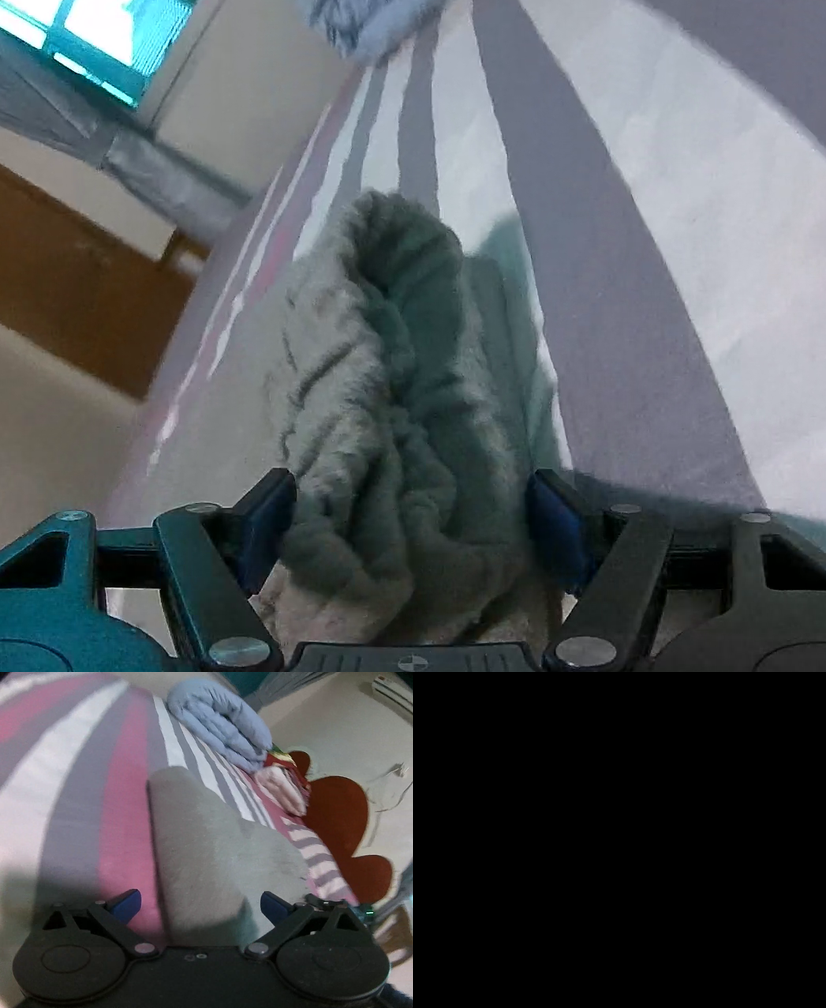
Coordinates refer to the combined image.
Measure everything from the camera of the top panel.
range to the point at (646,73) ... 23 cm
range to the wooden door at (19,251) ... 195 cm
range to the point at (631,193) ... 20 cm
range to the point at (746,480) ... 12 cm
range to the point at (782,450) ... 11 cm
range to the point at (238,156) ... 181 cm
